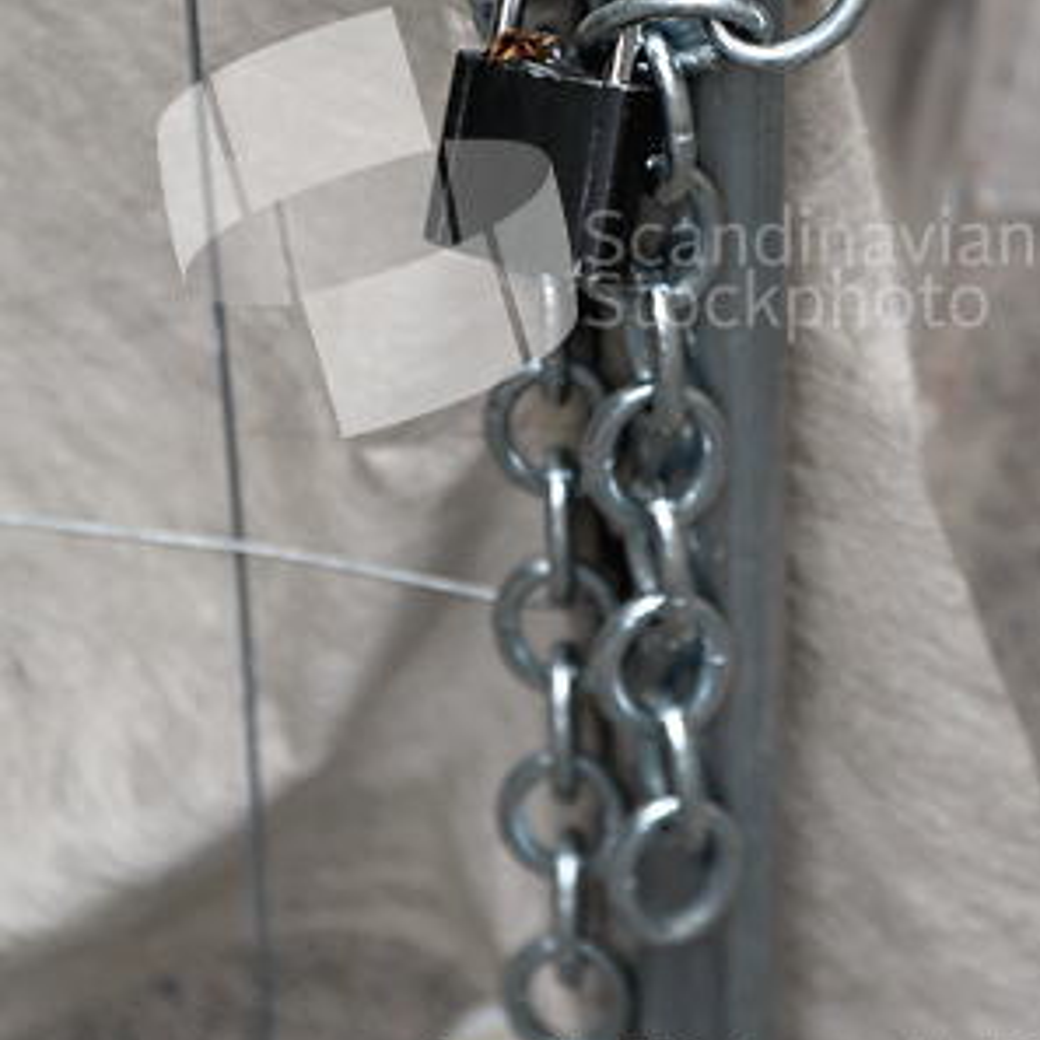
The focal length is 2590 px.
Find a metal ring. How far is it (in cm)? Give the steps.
Location: (670, 8)
Edges: (576, 29), (765, 8)
Apparent size = √((765 − 576)² + (29 − 8)²) = 190 px
Actual size ≈ 4.4 cm
Depth = focal length × actual size ÷ apparent size = 2590 × 4.4 ÷ 190 = 60.0 cm
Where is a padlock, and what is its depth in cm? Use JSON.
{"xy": [548, 131], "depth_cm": 62.2}
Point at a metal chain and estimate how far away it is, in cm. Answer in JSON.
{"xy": [663, 299], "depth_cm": 65.0}
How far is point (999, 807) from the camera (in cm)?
80.2
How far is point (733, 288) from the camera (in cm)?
68.4
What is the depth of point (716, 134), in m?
0.655
